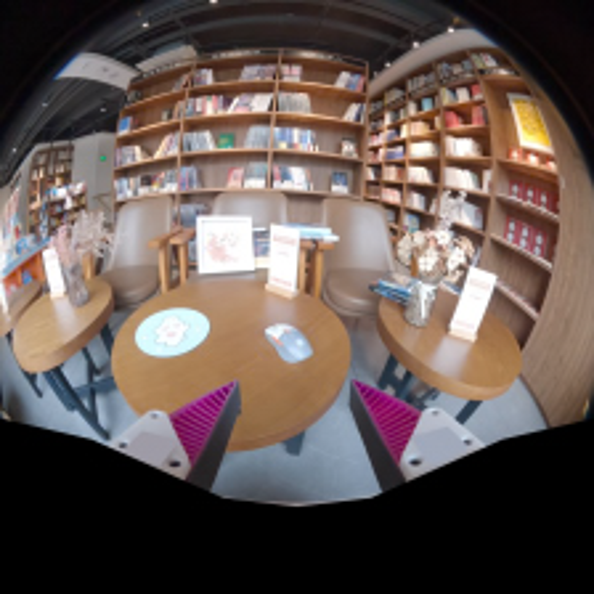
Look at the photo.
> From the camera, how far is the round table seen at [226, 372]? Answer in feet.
About 1.4 feet from the camera.
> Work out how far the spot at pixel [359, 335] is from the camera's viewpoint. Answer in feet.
Looks like 5.2 feet.
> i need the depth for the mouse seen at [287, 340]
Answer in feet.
1.6 feet or so.
